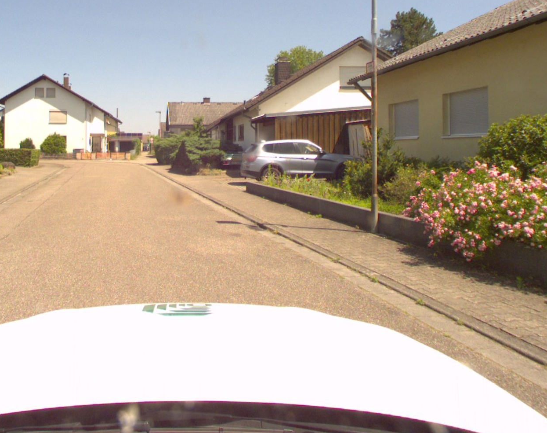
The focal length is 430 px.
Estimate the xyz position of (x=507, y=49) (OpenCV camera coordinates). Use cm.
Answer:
(520, -387, 1085)

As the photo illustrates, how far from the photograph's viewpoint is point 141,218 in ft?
29.1

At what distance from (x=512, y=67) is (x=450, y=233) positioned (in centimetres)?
658

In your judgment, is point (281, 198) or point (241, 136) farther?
point (241, 136)

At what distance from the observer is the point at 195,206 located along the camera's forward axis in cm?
1101

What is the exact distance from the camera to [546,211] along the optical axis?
18.0 ft

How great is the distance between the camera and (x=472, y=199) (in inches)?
237

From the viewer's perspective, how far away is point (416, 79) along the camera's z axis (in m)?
14.2

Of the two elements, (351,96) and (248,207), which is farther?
(351,96)

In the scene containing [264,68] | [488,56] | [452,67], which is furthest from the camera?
[264,68]

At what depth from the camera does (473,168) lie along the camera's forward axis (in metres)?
6.74

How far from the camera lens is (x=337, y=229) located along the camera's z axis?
8375mm

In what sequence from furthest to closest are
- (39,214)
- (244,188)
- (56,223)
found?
(244,188) > (39,214) > (56,223)

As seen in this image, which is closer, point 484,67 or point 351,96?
point 484,67

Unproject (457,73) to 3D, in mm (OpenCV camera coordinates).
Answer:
(4770, -3858, 12503)

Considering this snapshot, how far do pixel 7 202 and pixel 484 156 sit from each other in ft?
36.8

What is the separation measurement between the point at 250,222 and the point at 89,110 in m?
45.2

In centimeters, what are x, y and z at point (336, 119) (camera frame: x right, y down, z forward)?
(262, -429, 1979)

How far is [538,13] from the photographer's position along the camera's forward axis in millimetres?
9044

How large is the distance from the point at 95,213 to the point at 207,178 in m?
10.6

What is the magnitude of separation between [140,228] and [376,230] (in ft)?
13.5

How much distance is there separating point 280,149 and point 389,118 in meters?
3.85

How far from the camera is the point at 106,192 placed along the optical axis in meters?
13.3
